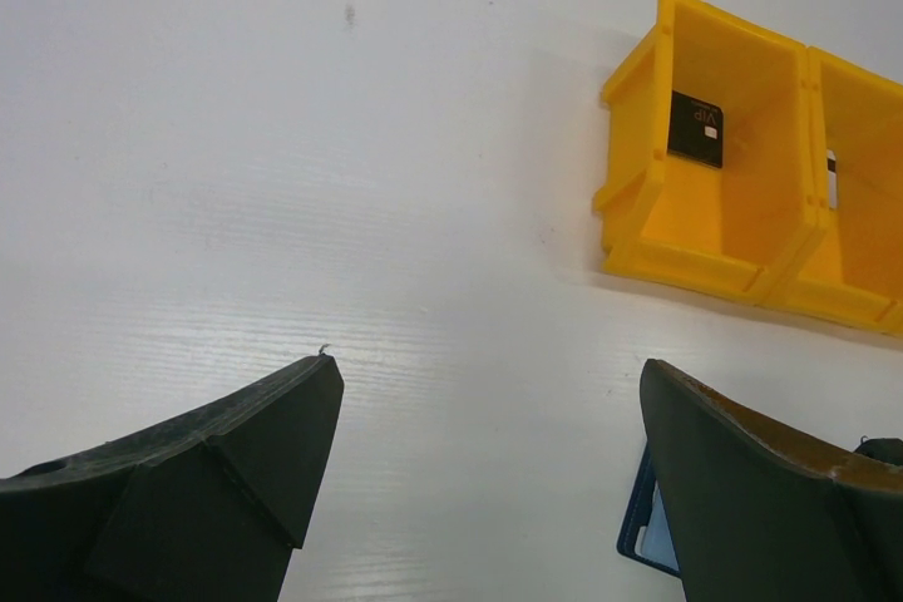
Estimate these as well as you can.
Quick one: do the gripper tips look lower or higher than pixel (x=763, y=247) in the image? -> lower
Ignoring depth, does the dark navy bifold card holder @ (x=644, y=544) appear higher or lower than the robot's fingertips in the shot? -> lower
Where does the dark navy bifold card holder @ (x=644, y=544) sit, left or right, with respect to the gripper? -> right
